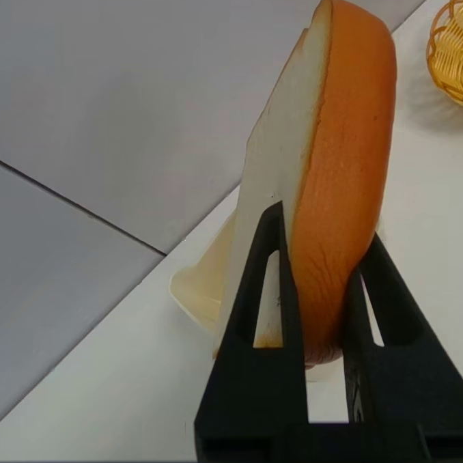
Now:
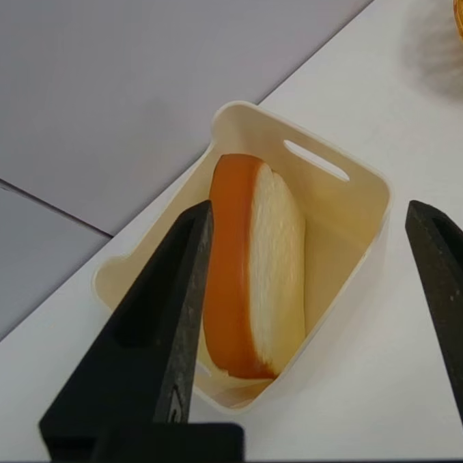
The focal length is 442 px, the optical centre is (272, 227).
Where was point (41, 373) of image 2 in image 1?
[113, 363]
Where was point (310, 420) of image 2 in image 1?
[324, 392]
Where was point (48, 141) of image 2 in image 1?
[121, 181]
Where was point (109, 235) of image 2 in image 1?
[163, 254]
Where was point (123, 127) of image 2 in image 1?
[174, 167]
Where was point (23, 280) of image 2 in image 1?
[99, 289]
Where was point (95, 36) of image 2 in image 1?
[155, 106]
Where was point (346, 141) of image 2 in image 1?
hidden
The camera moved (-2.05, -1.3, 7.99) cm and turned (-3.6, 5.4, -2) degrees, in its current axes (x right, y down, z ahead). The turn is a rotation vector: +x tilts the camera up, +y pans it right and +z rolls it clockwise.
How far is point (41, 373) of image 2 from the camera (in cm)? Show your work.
In image 1: (113, 363)
Lens distortion: small
Without the rotation = (113, 363) rotated by (3.6, -5.4, 2) degrees = (63, 331)
Shift in y = 331 - 373 = -42 px
Pixels from centre = 331 - 227 = 104 px
Depth = (focal length * move down - pixels from centre * move ahead) / shift = (442 * (-1.3) - 104 * 7.99) / (-42) = (-574.6 - 830.96) / (-42) = -1405.56 / (-42) = 33.5 cm
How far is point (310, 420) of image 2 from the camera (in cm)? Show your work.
In image 1: (324, 392)
Lens distortion: small
Without the rotation = (324, 392) rotated by (3.6, -5.4, 2) degrees = (276, 361)
Shift in y = 361 - 420 = -59 px
Pixels from centre = 361 - 227 = 134 px
Depth = (focal length * move down - pixels from centre * move ahead) / shift = (442 * (-1.3) - 134 * 7.99) / (-59) = (-574.6 - 1070.66) / (-59) = -1645.26 / (-59) = 27.9 cm
